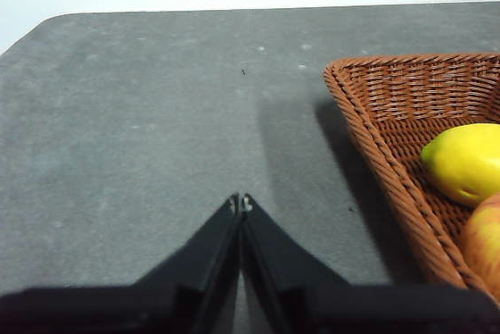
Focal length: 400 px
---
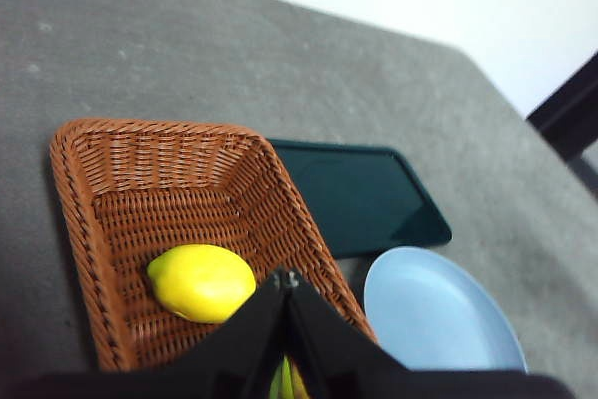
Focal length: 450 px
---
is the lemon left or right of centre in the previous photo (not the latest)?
right
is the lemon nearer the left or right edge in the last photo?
left
